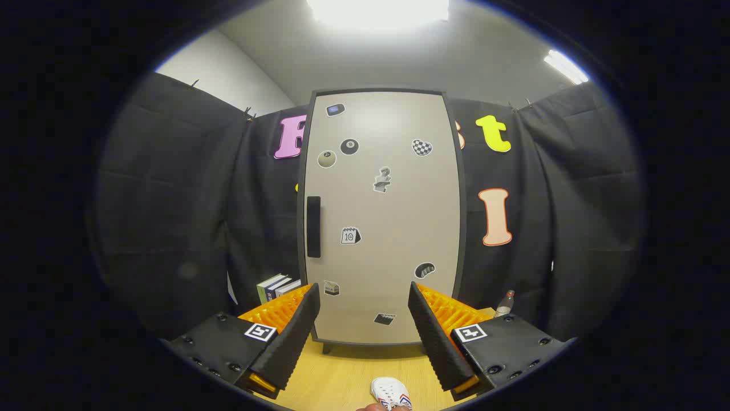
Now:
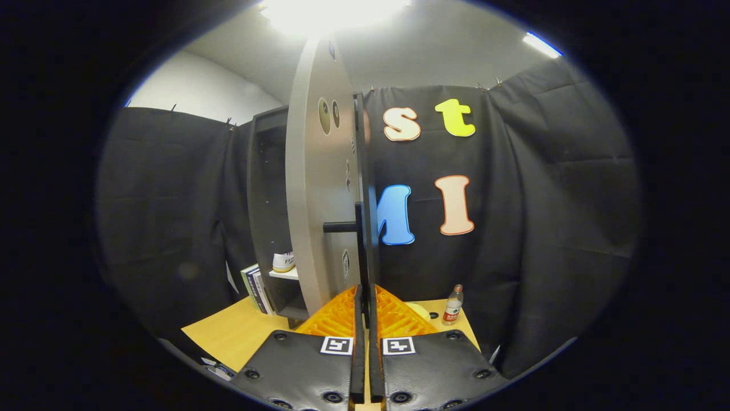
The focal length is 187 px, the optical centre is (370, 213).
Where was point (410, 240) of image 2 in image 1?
hidden
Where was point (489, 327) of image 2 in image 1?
hidden
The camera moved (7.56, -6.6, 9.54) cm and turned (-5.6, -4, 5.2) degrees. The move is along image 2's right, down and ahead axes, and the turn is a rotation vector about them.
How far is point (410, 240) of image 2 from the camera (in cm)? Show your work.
Same point in image 1: hidden, so can't triangulate
Estimated depth ≈ 59.7 cm
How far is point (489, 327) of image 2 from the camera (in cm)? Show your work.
Same point in image 1: hidden, so can't triangulate
Estimated depth ≈ 52.8 cm
